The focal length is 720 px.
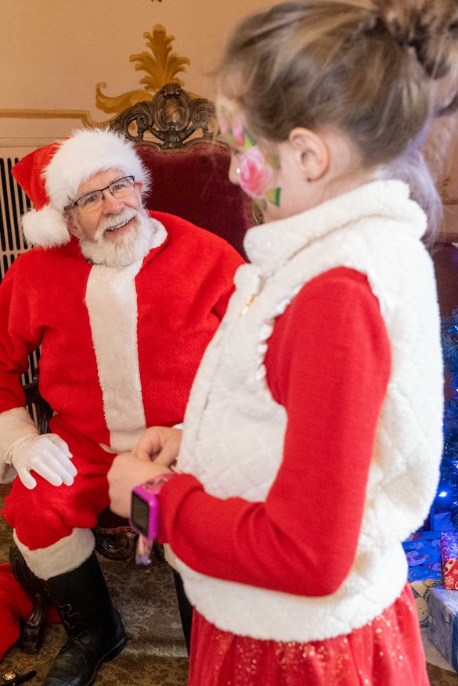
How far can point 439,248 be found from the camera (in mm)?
3020

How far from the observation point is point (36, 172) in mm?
2110

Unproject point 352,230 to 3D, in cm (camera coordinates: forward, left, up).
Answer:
(72, -12, 11)

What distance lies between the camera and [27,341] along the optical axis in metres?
2.12

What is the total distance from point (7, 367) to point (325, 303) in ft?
5.37

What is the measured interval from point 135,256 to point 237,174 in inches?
48.2

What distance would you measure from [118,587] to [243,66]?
6.91ft

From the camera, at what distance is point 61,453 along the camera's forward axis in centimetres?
191

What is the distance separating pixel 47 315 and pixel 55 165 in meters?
0.42

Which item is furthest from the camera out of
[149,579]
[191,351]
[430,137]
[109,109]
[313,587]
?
[109,109]

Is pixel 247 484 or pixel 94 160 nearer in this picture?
pixel 247 484

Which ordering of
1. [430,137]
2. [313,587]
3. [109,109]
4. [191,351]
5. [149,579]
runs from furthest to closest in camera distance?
1. [109,109]
2. [149,579]
3. [191,351]
4. [430,137]
5. [313,587]

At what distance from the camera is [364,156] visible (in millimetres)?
744

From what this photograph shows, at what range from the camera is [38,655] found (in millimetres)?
2099

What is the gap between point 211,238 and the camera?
6.94 feet

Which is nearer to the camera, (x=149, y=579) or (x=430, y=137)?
(x=430, y=137)

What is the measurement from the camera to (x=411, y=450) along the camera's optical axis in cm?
74

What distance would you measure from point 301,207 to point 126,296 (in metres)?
1.25

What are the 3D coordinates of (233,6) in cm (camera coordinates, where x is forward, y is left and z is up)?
(336, -2, 157)

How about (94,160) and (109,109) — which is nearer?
(94,160)

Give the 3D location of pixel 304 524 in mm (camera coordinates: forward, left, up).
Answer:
(646, -68, -163)

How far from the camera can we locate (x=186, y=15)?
324 cm

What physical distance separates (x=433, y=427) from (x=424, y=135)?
314 mm
